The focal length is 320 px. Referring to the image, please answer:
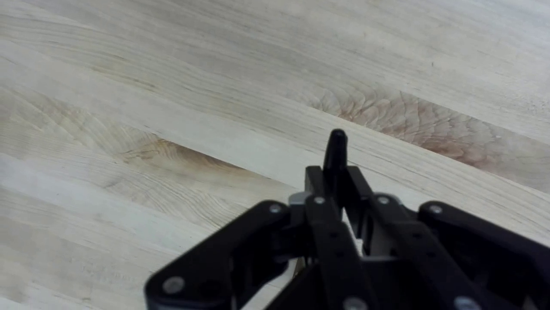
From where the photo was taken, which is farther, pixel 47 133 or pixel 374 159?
pixel 47 133

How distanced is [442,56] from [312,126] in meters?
0.13

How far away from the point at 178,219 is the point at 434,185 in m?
0.28

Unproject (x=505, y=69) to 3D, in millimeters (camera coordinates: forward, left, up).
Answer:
(275, -199, 75)

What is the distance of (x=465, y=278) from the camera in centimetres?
7.7

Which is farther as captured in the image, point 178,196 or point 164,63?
point 178,196

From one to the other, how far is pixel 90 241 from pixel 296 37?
1.105 feet

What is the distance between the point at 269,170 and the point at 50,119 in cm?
24.3

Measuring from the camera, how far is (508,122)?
28.8 centimetres

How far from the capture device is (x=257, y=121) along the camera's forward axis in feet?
1.03

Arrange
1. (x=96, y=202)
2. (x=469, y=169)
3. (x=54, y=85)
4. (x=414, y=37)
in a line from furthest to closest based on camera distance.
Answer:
(x=96, y=202) → (x=54, y=85) → (x=469, y=169) → (x=414, y=37)

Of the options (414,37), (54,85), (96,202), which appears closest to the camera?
(414,37)

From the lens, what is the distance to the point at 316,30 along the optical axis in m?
0.28

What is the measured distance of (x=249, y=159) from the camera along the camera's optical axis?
328 millimetres

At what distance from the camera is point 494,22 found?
0.27m

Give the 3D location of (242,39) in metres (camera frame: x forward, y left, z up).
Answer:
(0.294, 0.032, 0.108)

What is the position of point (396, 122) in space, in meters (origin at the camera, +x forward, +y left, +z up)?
(0.299, -0.114, 0.031)

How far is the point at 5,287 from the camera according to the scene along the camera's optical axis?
422mm

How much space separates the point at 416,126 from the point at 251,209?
0.23 meters

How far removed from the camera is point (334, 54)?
0.29 m

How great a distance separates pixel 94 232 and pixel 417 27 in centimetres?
41.0

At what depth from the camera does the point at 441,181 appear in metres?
0.31

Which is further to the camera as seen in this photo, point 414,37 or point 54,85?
point 54,85
